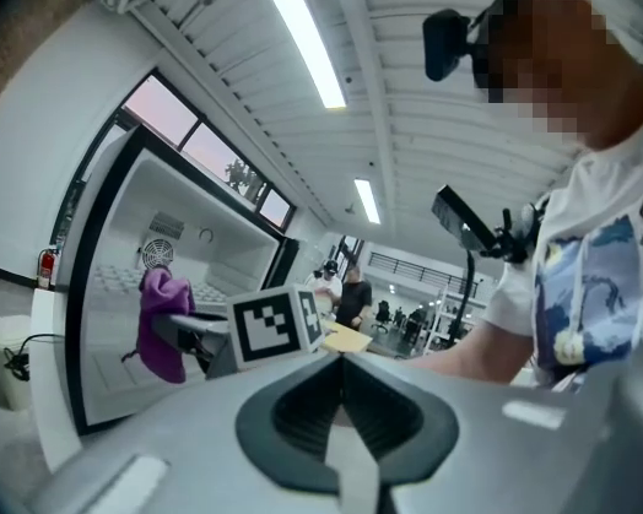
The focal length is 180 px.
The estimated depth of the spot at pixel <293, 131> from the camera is 214.1 cm.
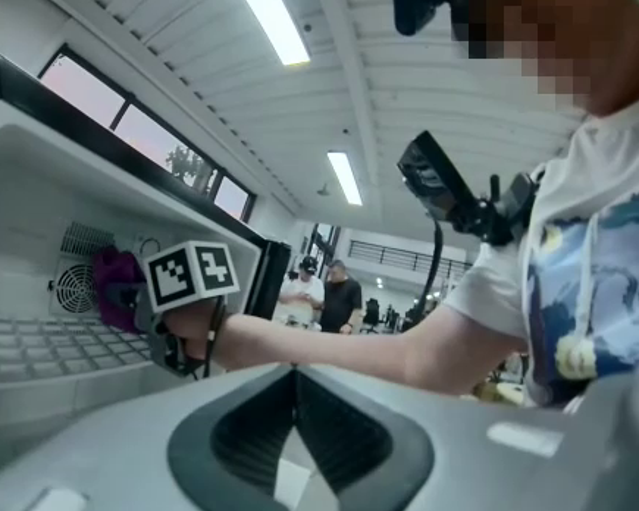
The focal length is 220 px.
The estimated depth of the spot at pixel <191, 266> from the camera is 20.4 cm.
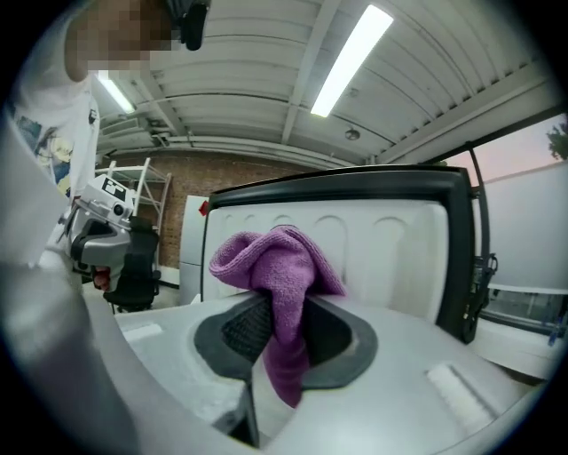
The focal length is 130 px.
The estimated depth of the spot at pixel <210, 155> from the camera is 197.0 cm.
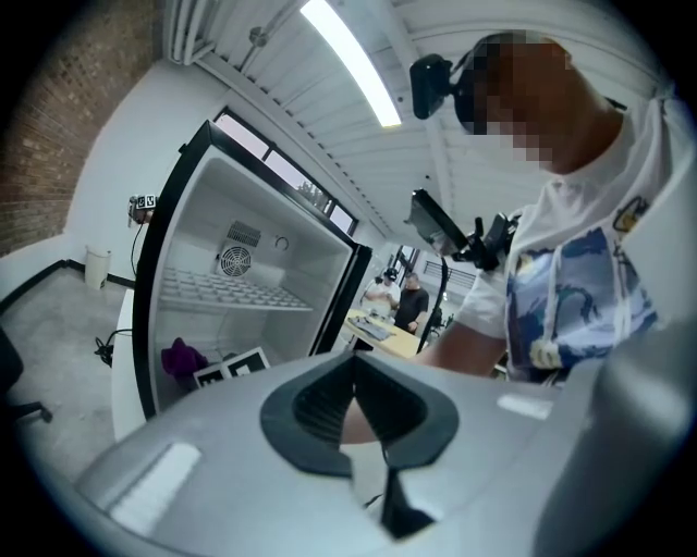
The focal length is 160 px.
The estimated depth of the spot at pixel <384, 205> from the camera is 318.7 cm.
